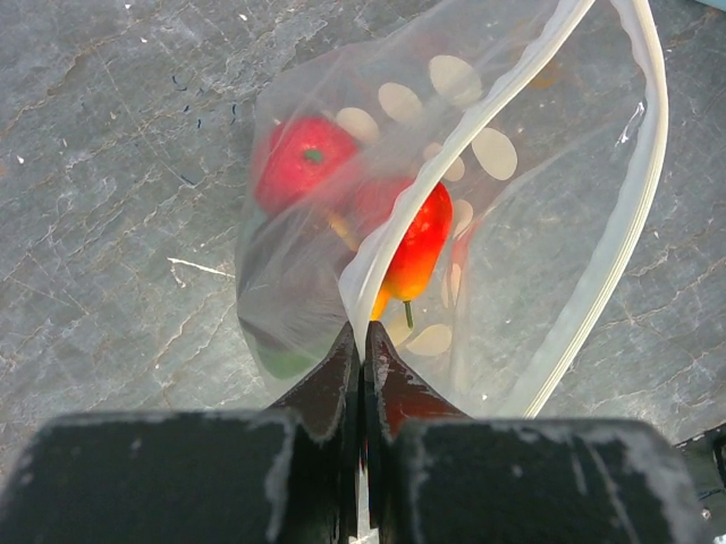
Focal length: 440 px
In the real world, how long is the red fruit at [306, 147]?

It measures roughly 7.9 cm.

